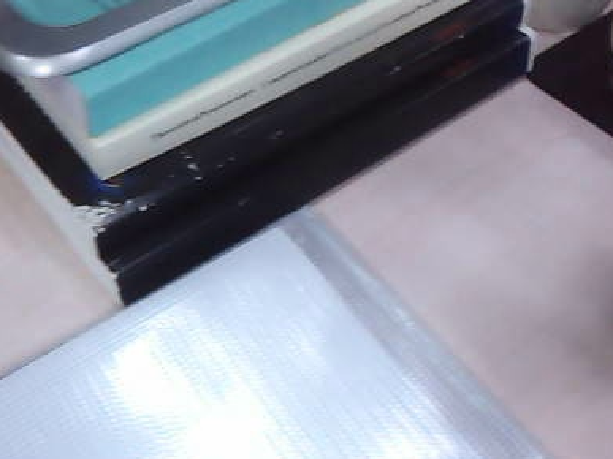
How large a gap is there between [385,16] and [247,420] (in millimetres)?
218

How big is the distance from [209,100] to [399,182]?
0.394 ft

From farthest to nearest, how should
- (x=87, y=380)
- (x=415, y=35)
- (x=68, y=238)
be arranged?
(x=415, y=35)
(x=68, y=238)
(x=87, y=380)

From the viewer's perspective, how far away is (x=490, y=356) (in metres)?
0.33

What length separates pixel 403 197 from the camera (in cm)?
39.0

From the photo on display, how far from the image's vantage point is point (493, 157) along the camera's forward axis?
1.353 ft

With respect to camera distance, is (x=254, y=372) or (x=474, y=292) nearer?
(x=254, y=372)

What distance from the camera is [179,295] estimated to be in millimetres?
340

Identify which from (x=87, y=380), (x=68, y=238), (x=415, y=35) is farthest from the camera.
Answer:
(x=415, y=35)

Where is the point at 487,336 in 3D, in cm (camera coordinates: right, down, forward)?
(8.4, 5.0, 34.0)

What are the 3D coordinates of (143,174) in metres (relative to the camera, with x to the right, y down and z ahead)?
(-0.074, -0.025, 0.324)

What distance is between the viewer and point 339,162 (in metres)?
0.38

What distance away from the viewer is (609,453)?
1.011 ft

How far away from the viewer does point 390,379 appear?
32.1 cm

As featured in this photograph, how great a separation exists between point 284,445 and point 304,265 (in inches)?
3.70

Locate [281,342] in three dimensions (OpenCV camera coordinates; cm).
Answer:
(-1.2, 5.2, 32.8)

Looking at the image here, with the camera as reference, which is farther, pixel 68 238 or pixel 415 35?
pixel 415 35

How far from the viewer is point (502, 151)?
1.366ft

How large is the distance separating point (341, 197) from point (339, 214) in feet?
0.04

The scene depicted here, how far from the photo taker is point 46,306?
0.33 meters

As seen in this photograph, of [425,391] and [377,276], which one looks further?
[377,276]

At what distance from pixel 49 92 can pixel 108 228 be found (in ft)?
0.22

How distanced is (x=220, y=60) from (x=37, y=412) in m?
0.17
